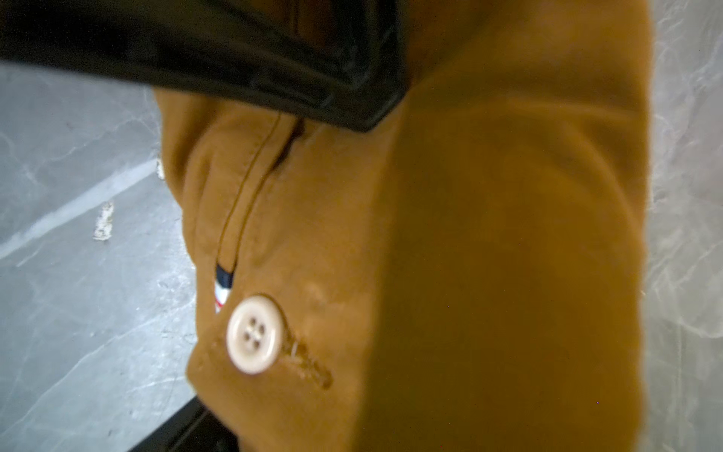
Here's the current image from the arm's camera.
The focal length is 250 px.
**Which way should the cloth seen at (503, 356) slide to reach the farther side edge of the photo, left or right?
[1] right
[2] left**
2

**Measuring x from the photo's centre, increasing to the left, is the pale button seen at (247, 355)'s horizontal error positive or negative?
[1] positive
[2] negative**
1

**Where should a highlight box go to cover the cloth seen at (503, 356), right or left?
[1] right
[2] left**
1

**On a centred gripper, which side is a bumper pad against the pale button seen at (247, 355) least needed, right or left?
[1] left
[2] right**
2

